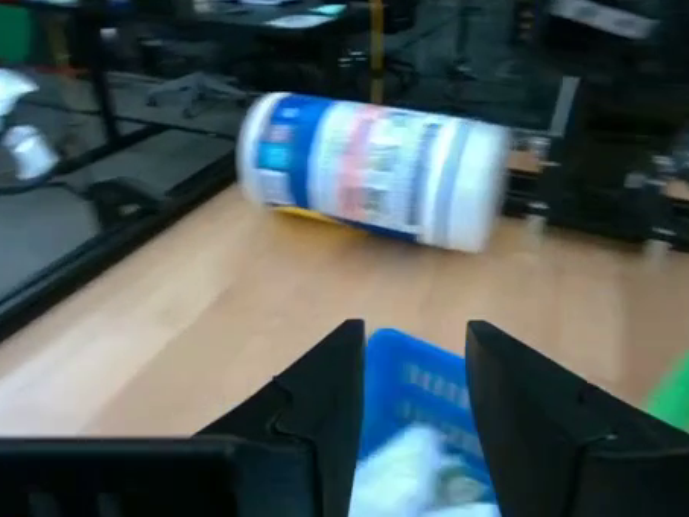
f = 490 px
Query: Say which is more distant from the camera: the spot at x=522, y=253 or the spot at x=257, y=359.
Result: The spot at x=522, y=253.
Query: The spot at x=587, y=374 or the spot at x=239, y=79, which one's closer?
Result: The spot at x=587, y=374.
Query: Depth to the spot at x=314, y=324, please. (Unit: centimeters)
Result: 34.7 cm.
